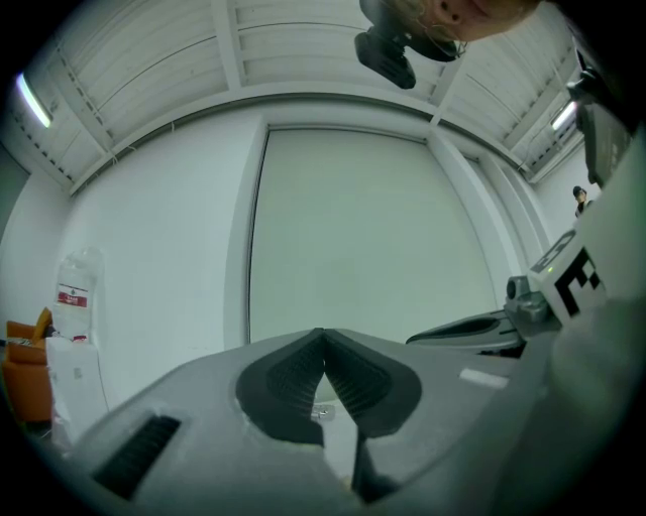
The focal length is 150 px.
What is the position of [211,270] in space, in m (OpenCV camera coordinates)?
(-0.407, 0.048, 0.477)

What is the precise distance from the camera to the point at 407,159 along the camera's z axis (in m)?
1.090

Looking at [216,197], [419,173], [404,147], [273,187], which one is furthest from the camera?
[404,147]

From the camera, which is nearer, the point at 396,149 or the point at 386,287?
the point at 386,287

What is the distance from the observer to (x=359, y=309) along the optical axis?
636 millimetres

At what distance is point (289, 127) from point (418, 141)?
1.331 meters

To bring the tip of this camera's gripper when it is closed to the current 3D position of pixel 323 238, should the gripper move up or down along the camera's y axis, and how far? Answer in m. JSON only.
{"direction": "up", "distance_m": 0.147}

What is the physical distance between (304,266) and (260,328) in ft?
1.071

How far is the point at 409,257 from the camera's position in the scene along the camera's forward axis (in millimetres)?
750

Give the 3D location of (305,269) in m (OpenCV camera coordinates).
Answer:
(-0.085, 0.056, 0.681)

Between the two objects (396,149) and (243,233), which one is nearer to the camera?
(243,233)

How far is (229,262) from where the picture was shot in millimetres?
517

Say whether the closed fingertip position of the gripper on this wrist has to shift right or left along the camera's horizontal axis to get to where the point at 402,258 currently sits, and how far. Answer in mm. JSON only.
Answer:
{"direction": "right", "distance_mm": 400}

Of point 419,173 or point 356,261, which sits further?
point 419,173

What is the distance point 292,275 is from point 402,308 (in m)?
0.535

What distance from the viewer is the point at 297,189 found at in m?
0.848

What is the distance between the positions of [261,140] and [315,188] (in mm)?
628

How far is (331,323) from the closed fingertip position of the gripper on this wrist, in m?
0.546

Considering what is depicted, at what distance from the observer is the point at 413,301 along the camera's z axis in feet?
2.186

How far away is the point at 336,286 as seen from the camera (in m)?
0.665

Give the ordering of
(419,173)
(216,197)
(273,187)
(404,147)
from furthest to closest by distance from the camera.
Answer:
(404,147)
(419,173)
(273,187)
(216,197)

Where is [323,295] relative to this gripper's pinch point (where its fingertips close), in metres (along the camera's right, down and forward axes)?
(-0.010, 0.114, 0.537)

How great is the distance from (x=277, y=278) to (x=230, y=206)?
1.236 feet

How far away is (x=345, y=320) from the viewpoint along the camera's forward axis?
24.24 inches

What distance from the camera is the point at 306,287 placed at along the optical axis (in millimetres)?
653

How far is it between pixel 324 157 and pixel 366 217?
573mm

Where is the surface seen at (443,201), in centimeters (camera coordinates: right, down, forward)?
(91.6, -43.3, 95.3)
